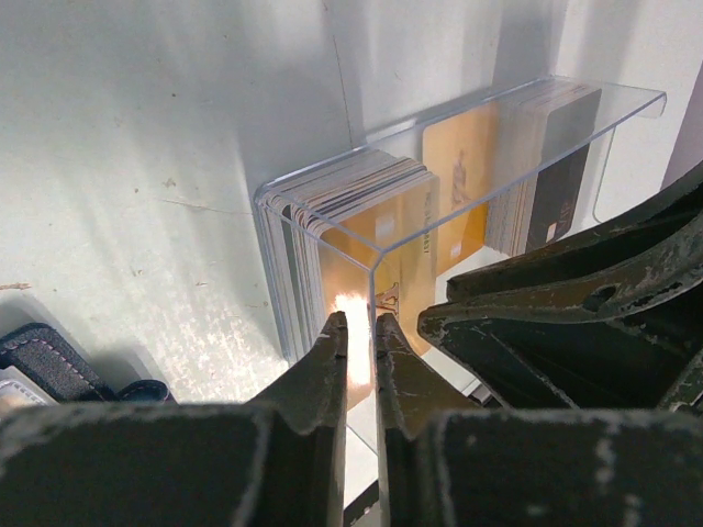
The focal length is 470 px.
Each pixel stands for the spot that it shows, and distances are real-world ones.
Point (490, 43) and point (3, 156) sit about 19.4 cm from each other.
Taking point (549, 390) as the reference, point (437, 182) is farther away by 2.2 cm.
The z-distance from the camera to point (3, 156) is 11.4 cm.
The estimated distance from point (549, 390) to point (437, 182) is 7.8 cm.
